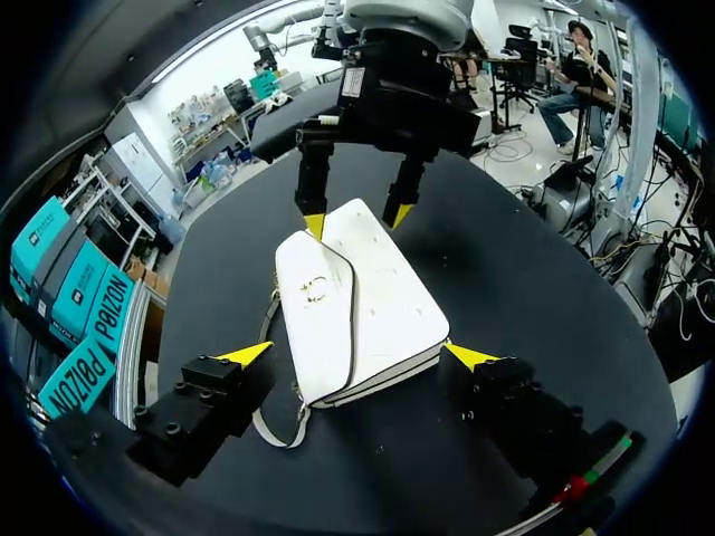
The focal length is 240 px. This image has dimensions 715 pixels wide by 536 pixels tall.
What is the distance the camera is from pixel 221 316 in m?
0.339

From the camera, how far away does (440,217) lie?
30.7cm

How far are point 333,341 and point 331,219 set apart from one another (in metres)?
0.157

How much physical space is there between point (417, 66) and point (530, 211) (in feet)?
0.825

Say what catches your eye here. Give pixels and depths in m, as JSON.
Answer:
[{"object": "small gold clasp", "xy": [314, 285], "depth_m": 0.238}]

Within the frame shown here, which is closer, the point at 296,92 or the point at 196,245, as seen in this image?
the point at 196,245

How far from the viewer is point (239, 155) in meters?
3.393

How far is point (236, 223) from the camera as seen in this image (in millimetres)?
507

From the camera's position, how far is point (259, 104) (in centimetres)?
306.6

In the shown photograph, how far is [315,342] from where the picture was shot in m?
0.202

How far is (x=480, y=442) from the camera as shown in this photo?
5.60 inches

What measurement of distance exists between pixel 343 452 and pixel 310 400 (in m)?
0.073

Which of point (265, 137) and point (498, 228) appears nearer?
point (498, 228)

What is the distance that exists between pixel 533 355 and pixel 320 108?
1.164 meters

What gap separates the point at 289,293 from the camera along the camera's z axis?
24.7 cm

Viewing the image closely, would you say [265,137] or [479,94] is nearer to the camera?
[265,137]

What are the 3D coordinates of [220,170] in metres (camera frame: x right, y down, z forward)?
(-2.106, -1.484, 3.007)

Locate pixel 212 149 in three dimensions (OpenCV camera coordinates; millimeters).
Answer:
(-2619, -2131, 3334)
